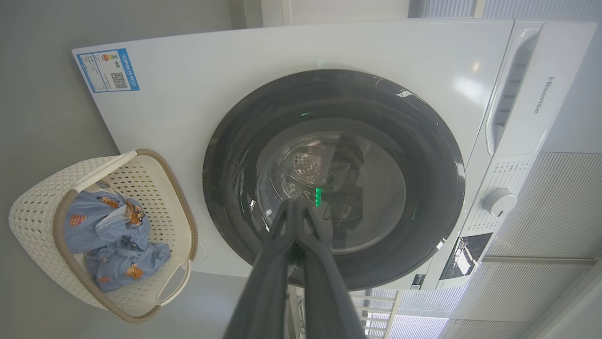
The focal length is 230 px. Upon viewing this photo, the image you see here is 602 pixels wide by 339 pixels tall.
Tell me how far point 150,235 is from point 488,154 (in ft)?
2.22

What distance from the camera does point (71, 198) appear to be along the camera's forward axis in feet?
0.88

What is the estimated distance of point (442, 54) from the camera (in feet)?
0.99

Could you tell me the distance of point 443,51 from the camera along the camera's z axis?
0.988 ft

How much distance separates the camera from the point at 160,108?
0.38 m

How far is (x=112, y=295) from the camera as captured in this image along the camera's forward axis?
1.352 feet

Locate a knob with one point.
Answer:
(499, 201)

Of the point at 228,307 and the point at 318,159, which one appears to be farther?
the point at 228,307

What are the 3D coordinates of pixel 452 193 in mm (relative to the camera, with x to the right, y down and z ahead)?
(247, 49, 373)

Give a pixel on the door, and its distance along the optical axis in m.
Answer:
(234, 188), 0.421 m

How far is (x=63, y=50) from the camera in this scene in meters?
0.35

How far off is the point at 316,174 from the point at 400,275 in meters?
0.27

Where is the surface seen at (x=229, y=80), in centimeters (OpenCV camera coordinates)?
(-10.6, -12.4, 34.6)

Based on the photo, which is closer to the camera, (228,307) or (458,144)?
(458,144)

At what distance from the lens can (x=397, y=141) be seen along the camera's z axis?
36.8 cm

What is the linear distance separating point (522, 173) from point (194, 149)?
1.884 feet

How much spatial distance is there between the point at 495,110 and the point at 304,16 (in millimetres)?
718

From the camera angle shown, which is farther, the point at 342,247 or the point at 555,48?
the point at 342,247

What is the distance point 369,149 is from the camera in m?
0.41
